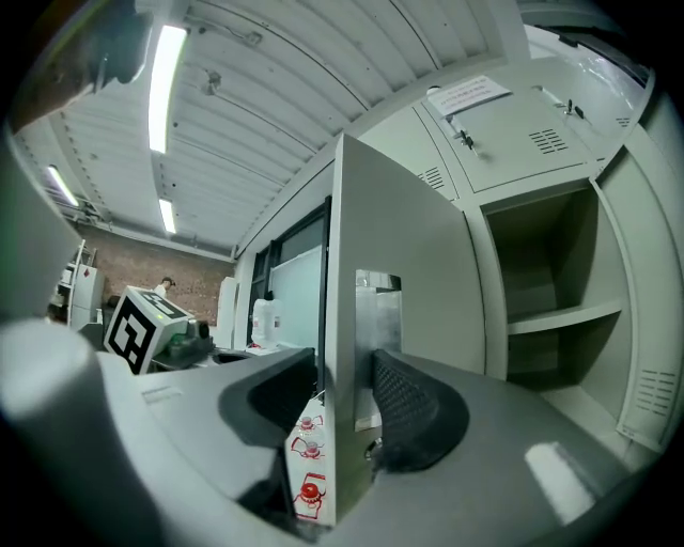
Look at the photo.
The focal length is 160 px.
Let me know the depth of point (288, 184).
~6.6 ft.
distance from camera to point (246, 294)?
~10.9 ft.
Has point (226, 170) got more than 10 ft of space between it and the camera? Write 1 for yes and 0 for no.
0
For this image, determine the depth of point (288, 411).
~0.2 ft.
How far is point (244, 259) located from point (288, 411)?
~13.8 ft.
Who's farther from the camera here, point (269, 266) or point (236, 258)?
Point (236, 258).
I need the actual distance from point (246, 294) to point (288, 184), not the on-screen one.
~8.5 ft.
